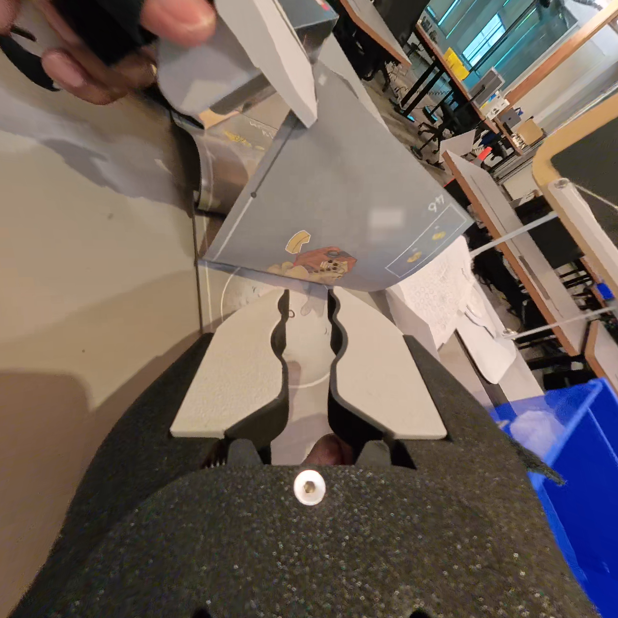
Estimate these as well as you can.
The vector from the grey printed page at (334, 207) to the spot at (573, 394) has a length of 11 in.
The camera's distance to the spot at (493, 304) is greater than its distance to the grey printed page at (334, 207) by 106 in.
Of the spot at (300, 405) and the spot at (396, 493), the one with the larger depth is the spot at (300, 405).
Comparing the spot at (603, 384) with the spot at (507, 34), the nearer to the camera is the spot at (603, 384).
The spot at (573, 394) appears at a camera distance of 10 in.
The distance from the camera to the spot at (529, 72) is 195 in.
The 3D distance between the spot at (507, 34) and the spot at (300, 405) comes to 300 in.
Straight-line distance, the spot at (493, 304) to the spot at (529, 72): 212 in.
